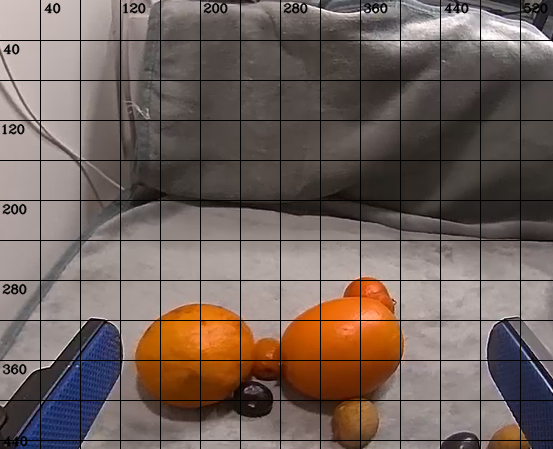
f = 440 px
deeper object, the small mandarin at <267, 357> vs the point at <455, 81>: the point at <455, 81>
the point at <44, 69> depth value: 30 centimetres
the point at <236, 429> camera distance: 24 centimetres
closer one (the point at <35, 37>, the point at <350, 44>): the point at <35, 37>
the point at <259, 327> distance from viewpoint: 31 centimetres
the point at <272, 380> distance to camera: 27 centimetres
